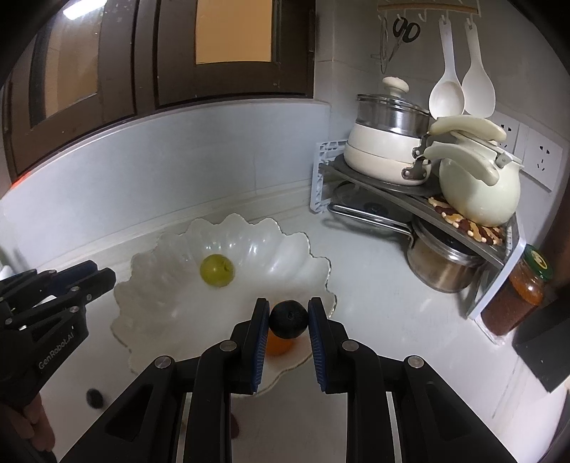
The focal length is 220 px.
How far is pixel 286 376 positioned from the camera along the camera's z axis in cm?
22.0

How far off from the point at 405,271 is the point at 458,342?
164mm

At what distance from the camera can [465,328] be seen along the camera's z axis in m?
0.250

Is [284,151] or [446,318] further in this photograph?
[284,151]

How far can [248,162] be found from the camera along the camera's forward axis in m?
0.409

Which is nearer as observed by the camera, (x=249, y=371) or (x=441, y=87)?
(x=249, y=371)

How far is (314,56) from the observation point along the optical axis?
0.377 m

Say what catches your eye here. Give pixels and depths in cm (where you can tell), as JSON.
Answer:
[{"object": "jar", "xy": [524, 289]}, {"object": "kettle", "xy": [477, 185]}, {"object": "green grape", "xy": [216, 270], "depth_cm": 29.1}, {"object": "corner rack", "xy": [410, 192], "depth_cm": 30.6}, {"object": "orange fruit", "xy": [280, 347], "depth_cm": 21.6}]

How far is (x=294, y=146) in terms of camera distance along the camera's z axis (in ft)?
1.440

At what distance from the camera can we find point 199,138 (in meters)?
0.331

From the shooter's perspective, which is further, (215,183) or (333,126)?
(333,126)

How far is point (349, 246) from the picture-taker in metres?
0.408

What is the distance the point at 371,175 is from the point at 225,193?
27.9cm

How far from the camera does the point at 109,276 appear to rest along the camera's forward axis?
13.5cm

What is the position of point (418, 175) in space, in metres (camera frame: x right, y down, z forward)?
(0.215, -0.115, 0.303)

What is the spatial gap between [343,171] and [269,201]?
0.583ft

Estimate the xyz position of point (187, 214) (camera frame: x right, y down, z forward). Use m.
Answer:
(-0.200, -0.059, 0.402)

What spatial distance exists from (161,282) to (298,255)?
8.32 inches
